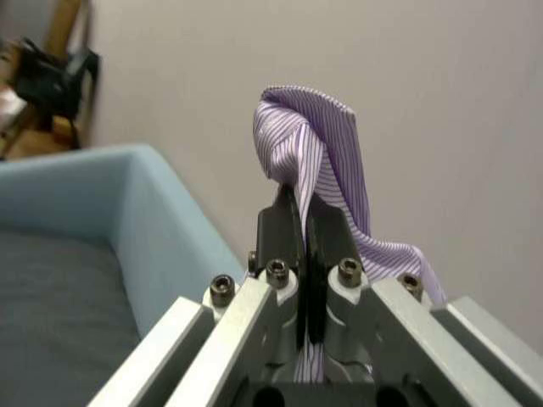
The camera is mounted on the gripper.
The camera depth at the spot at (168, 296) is 89.6 centimetres.
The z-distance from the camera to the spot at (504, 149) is 43.6 centimetres.
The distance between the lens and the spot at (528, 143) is 41.6 centimetres.
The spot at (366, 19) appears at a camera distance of 63.9 centimetres.
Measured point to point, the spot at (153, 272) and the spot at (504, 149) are 100.8 centimetres apart.
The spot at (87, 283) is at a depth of 100.8 centimetres.
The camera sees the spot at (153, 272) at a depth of 100.1 centimetres.
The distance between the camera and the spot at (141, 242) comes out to 111.7 centimetres.
